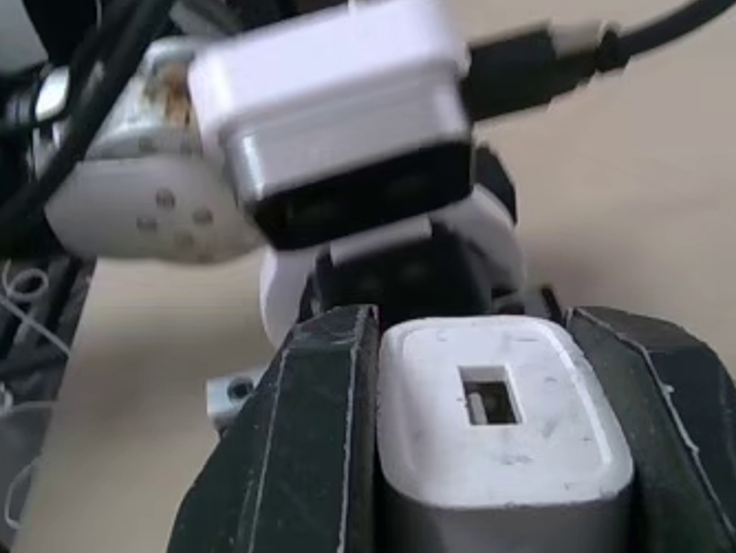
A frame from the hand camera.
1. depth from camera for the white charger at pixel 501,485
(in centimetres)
7.1 centimetres.
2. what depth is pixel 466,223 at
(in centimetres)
22.4 centimetres.
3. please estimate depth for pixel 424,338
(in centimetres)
9.1 centimetres.
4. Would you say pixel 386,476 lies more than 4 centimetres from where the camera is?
Yes.
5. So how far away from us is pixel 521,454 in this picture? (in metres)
0.074 metres.
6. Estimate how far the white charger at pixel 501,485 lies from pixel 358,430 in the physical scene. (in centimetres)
1.3 centimetres.
